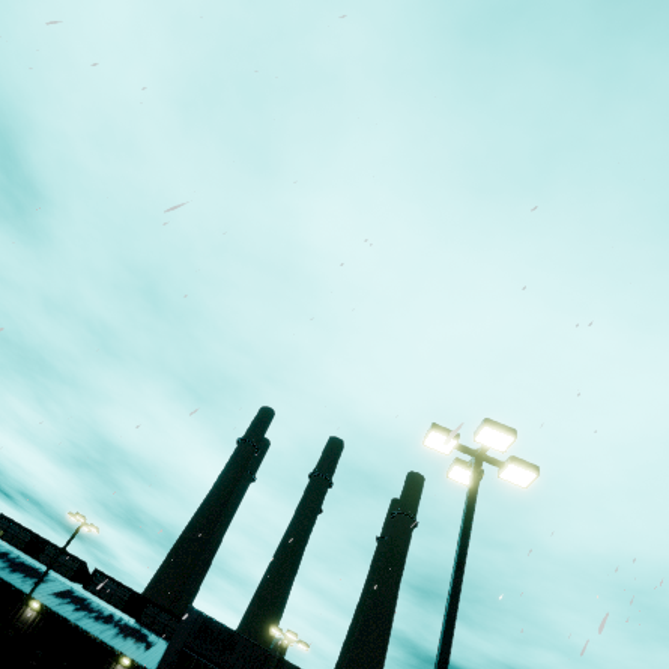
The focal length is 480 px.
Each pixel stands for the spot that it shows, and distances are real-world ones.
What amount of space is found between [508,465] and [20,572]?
44712mm

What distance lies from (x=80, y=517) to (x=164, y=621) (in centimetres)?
2012

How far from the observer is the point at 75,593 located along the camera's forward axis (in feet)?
134

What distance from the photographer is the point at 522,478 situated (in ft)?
37.8

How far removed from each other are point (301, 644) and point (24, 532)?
34194mm

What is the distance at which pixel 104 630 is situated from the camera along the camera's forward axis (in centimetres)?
3659

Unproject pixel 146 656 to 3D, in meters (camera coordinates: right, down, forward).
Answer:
(-14.54, 24.75, 36.18)

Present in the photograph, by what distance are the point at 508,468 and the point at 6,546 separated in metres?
50.5

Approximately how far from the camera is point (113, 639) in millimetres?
35902

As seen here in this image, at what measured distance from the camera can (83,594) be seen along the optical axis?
135 ft

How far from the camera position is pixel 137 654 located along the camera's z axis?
3564 cm

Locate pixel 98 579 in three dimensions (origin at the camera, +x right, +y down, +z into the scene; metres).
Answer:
(-23.11, 23.99, 45.18)

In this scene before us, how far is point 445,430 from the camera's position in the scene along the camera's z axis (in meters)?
11.5

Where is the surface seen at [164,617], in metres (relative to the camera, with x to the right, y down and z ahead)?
(-16.11, 26.64, 44.39)

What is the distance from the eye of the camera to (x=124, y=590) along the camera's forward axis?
4508 cm

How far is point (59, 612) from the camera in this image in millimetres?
35407
